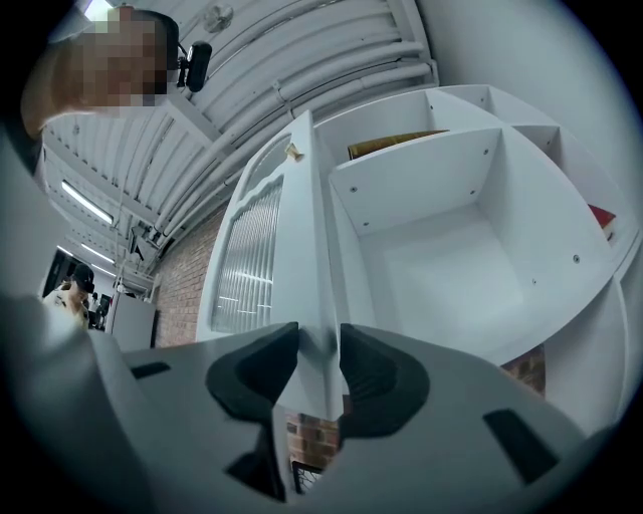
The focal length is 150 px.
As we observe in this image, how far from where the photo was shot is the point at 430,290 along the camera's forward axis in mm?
312

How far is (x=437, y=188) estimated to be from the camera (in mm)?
289

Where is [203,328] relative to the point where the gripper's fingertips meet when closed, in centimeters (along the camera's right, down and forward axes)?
(-20.9, 8.6, 11.1)

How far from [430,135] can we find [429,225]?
9.29 inches

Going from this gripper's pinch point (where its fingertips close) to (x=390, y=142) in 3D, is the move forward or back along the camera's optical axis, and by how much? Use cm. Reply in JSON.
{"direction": "forward", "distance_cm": 12.7}

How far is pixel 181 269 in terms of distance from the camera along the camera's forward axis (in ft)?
4.16

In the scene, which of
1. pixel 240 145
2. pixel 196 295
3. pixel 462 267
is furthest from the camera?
pixel 240 145

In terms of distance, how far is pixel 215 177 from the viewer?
109.5 centimetres

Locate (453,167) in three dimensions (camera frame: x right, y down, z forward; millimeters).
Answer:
(276, -181, 235)

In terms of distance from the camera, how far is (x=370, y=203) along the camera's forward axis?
1.086 ft

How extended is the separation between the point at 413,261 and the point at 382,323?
17.6 cm

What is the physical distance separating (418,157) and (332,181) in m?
0.17

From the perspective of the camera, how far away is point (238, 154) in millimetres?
970

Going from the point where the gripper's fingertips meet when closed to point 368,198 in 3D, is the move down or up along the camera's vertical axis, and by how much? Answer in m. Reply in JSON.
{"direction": "up", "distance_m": 0.173}

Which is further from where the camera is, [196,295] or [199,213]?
[199,213]

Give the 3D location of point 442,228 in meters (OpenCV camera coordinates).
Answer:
(0.328, -0.066, 0.350)

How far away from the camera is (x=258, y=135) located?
881mm

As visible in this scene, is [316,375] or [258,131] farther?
[258,131]

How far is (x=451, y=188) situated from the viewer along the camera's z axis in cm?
28.5

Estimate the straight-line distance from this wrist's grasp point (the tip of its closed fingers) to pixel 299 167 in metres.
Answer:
0.21

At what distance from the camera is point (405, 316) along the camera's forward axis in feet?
1.04

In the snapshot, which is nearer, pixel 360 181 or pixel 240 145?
pixel 360 181

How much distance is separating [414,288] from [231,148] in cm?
161.2

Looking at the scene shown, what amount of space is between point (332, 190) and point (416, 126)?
1.565 ft

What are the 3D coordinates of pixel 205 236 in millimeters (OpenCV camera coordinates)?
(-1125, -155, 1245)

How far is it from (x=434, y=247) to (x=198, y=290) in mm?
1352

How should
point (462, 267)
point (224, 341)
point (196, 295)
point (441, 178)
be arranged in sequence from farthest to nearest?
point (196, 295) > point (462, 267) > point (441, 178) > point (224, 341)
